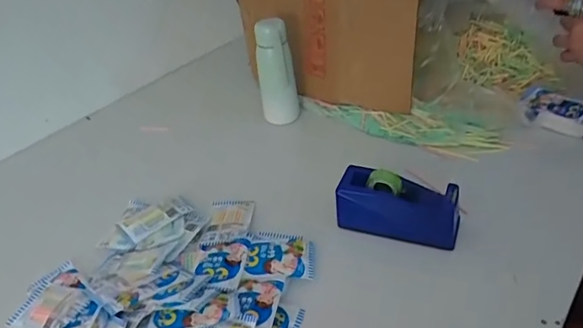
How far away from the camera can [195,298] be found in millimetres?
510

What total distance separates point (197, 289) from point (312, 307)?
182 mm

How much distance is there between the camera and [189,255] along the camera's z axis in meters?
0.60

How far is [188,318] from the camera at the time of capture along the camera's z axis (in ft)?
1.60

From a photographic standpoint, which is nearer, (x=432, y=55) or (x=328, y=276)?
(x=328, y=276)

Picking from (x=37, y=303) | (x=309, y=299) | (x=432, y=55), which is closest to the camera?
(x=37, y=303)

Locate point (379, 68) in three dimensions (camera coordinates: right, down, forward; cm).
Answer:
(20.0, -21.6, 107.5)

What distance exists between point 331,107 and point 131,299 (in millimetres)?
486

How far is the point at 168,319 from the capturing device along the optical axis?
491 mm

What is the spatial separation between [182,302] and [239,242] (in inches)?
5.13

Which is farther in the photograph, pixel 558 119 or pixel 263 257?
pixel 558 119

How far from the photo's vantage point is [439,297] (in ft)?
1.99

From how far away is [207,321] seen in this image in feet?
1.59

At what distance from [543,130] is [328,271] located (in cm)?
39.3

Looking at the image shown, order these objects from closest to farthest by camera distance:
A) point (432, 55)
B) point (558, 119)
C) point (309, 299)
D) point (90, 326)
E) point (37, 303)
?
1. point (90, 326)
2. point (37, 303)
3. point (309, 299)
4. point (558, 119)
5. point (432, 55)

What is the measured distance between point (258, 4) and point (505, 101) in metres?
0.47

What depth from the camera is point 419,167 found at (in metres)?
0.76

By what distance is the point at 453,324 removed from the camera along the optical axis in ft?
2.04

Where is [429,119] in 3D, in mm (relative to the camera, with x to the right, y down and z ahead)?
(219, -71, 756)

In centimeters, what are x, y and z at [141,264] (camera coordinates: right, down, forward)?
(-18.4, 12.3, 58.0)

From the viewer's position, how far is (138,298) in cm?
51.8

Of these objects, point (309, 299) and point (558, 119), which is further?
point (558, 119)

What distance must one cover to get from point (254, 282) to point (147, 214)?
0.21 meters
